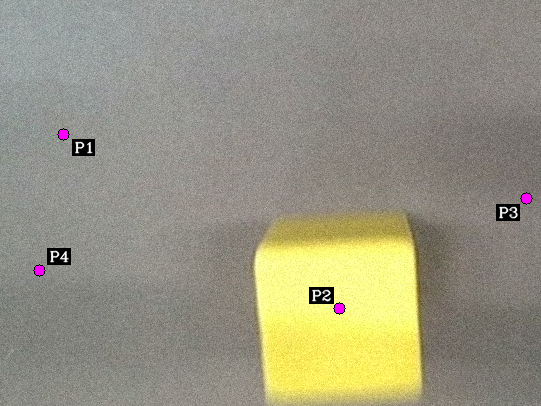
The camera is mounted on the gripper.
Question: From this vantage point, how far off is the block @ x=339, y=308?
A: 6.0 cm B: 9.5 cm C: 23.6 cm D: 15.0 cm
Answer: C: 23.6 cm

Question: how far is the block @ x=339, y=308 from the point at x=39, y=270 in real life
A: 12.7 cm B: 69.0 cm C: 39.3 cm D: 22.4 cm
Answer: A: 12.7 cm

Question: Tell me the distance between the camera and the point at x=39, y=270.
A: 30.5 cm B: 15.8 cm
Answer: A: 30.5 cm

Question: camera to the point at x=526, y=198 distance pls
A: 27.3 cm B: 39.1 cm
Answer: A: 27.3 cm

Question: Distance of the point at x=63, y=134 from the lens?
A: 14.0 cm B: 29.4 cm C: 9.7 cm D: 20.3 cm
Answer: B: 29.4 cm

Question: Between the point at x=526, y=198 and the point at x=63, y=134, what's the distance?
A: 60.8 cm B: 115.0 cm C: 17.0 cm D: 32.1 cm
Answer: C: 17.0 cm

